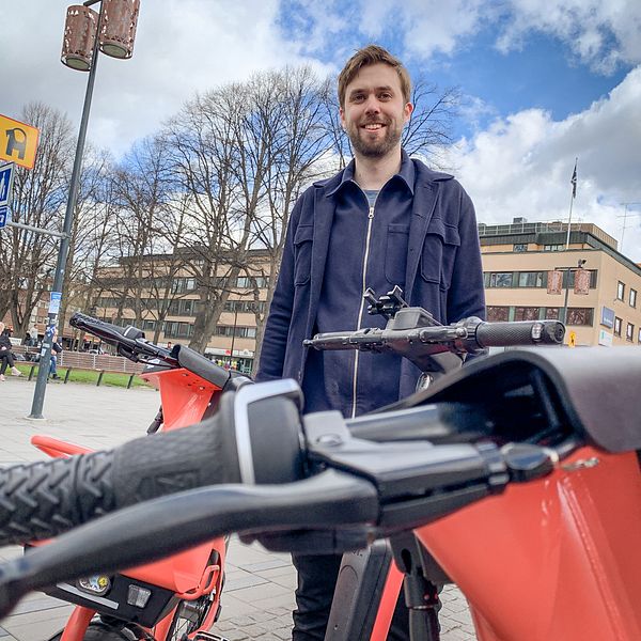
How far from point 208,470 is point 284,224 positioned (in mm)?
25745

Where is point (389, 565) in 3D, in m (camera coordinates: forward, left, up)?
(1.59, -0.16, -0.58)

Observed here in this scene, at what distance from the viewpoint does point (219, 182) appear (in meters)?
26.9

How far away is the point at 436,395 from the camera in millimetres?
672

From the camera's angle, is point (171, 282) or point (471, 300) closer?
point (471, 300)

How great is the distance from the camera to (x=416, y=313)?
1.59 m

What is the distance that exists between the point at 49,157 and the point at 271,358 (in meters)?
33.0

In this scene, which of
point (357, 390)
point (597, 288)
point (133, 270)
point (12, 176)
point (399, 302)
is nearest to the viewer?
point (399, 302)

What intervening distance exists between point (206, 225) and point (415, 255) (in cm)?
2595

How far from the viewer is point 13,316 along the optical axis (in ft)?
118

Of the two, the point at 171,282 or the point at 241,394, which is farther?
the point at 171,282

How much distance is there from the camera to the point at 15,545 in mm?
551

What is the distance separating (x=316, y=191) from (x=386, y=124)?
0.36m

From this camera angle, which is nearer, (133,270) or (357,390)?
(357,390)

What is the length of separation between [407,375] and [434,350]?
60cm

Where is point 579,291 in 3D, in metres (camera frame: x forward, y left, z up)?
(35.38, -13.55, 1.54)

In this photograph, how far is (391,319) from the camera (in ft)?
5.41

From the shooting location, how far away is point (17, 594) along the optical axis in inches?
16.0

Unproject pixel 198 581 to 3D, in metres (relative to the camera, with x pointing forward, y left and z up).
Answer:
(2.10, 0.38, -0.81)

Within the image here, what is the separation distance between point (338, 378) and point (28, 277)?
3551 cm

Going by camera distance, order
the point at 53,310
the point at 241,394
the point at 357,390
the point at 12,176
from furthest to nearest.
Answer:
the point at 53,310 > the point at 12,176 > the point at 357,390 > the point at 241,394

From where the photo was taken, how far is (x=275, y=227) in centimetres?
2598

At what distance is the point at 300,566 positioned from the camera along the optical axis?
2.09 m
